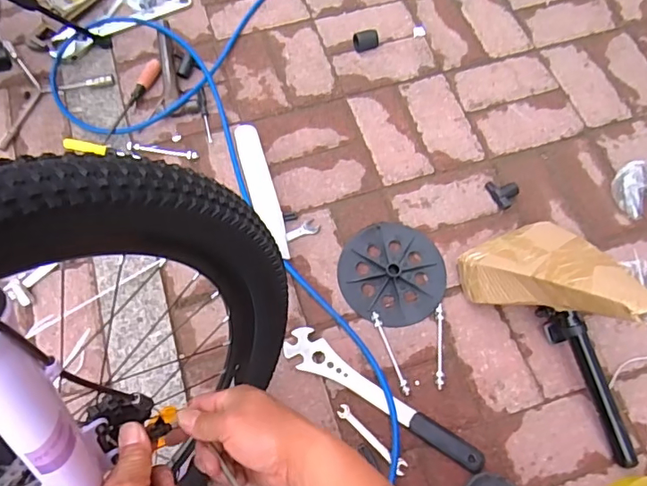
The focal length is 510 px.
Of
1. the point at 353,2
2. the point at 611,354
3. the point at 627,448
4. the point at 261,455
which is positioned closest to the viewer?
the point at 261,455

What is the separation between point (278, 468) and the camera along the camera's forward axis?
418mm

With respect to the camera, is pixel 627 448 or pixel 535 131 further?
pixel 535 131

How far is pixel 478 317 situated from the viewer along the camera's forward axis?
798 millimetres

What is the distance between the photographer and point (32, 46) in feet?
3.176

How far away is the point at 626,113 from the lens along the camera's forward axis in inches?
38.16

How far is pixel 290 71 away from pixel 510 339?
24.54 inches

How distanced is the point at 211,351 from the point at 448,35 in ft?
2.514

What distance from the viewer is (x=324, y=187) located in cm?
88.2

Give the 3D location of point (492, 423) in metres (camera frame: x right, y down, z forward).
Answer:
(0.239, 0.256, 0.736)

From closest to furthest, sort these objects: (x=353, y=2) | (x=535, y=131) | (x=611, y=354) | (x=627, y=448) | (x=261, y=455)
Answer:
(x=261, y=455)
(x=627, y=448)
(x=611, y=354)
(x=535, y=131)
(x=353, y=2)

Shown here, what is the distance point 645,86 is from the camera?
1.000 metres

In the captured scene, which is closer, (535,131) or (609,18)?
(535,131)

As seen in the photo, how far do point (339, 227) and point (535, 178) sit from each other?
0.358 meters

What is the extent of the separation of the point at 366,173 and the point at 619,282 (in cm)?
43.0

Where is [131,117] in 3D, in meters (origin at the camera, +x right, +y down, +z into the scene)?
(-0.355, -0.231, 0.924)

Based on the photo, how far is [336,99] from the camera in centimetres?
95.9

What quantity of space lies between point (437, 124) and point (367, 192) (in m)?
0.196

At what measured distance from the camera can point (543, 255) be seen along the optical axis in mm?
707

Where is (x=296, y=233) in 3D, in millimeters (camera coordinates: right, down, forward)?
(-45, -16, 849)

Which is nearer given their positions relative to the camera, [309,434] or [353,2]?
[309,434]

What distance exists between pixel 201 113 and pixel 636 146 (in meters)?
0.792

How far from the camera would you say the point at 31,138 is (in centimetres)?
89.6
